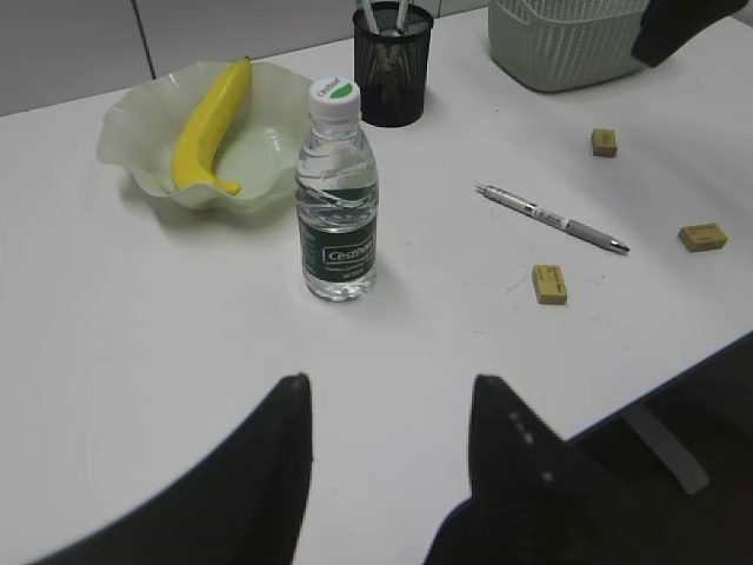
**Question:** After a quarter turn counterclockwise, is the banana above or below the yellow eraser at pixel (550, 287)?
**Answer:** Below.

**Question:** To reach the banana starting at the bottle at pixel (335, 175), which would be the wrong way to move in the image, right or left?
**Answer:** Right.

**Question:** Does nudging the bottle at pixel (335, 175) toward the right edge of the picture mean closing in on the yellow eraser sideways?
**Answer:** Yes.

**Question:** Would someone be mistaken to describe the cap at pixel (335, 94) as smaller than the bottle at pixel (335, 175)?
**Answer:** No.

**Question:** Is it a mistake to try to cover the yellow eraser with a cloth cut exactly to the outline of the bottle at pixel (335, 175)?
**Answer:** No.

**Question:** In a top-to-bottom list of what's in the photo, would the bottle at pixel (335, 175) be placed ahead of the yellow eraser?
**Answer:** Yes.

